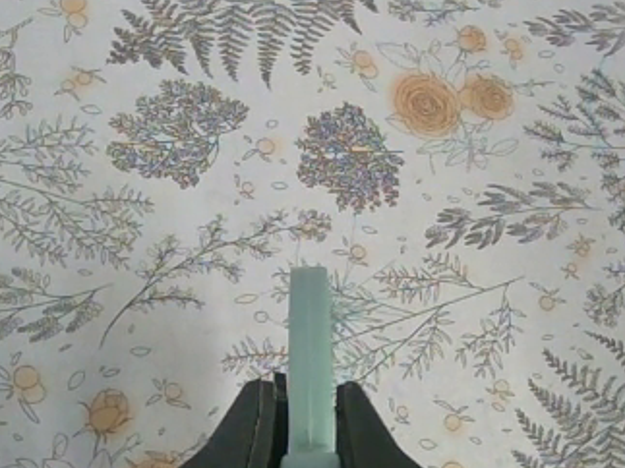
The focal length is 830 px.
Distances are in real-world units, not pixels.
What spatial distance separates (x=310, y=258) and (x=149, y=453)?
0.123 m

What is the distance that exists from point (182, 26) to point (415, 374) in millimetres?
217

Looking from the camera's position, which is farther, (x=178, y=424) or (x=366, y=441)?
(x=178, y=424)

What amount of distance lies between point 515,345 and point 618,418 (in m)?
0.068

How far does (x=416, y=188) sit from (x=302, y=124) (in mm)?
69

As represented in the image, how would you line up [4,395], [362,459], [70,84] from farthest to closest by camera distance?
[70,84]
[4,395]
[362,459]

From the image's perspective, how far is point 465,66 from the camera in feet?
1.592

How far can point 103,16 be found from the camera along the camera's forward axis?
0.434 metres

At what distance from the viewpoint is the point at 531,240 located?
0.455m

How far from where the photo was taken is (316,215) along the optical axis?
0.426 meters

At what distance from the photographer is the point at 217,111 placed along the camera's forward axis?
432 millimetres

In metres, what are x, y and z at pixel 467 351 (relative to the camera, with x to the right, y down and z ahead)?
(0.079, 0.060, 0.421)

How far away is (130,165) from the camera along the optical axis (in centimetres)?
40.8

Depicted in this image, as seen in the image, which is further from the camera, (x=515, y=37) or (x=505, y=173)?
(x=515, y=37)

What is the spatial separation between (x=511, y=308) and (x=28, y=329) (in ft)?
0.791

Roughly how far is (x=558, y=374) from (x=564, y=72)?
0.187 metres

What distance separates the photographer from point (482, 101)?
0.480 m

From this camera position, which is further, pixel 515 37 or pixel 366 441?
pixel 515 37

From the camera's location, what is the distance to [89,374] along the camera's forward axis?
36.8 cm

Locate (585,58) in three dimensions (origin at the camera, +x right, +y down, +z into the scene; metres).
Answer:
(0.167, -0.106, 0.513)

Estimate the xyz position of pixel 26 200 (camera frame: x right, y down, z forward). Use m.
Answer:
(-0.133, -0.015, 0.388)

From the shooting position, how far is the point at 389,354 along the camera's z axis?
408mm

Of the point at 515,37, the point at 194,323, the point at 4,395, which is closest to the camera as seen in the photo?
the point at 4,395
